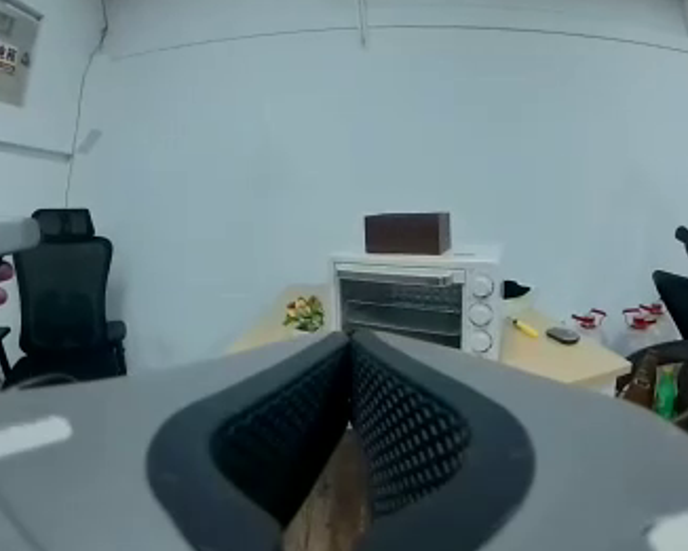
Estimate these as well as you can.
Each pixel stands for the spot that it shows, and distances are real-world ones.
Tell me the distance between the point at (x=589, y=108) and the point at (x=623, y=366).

About 1.56 m.

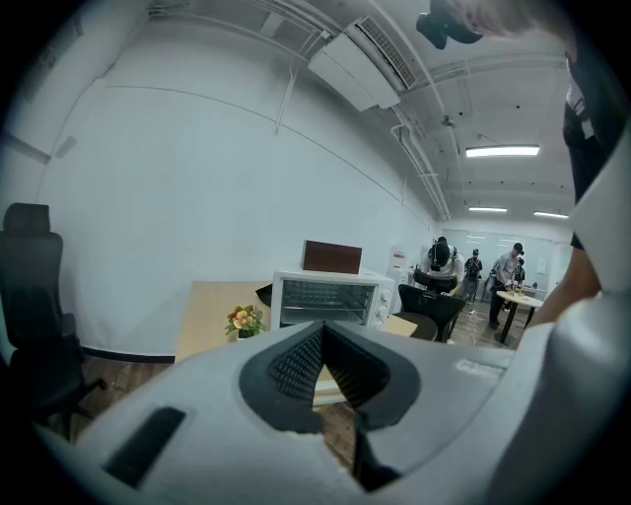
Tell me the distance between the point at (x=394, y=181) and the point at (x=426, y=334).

About 2.47 m.

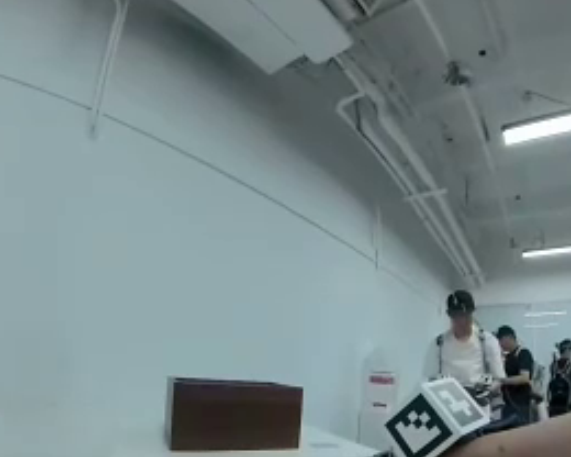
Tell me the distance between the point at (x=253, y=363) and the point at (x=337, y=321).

About 0.89 m.

